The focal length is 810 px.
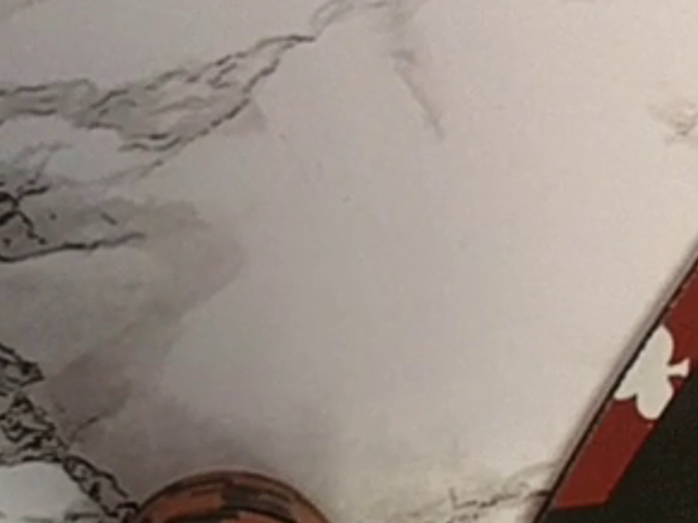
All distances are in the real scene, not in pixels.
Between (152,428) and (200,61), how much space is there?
0.06 metres

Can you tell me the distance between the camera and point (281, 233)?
126 mm

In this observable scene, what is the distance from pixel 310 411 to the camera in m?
0.13

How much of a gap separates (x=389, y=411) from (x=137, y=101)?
0.208 ft

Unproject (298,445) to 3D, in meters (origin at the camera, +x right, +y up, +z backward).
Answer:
(-0.008, -0.029, -0.127)

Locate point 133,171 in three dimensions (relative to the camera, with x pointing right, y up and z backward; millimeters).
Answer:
(-33, 14, -123)

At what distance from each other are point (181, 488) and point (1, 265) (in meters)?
0.05

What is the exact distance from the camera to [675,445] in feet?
0.44

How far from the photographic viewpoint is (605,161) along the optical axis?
13.3cm

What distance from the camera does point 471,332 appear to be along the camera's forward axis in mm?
130

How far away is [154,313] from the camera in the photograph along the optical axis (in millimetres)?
124

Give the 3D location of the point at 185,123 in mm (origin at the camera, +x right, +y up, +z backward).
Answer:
(-25, 22, -124)

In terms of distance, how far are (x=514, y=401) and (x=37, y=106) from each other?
0.09 meters

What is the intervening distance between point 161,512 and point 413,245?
5.6 cm

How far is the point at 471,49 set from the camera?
0.425ft

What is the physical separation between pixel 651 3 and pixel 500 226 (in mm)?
50

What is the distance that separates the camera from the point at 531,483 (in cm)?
13.3

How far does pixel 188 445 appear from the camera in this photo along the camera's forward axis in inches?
4.93
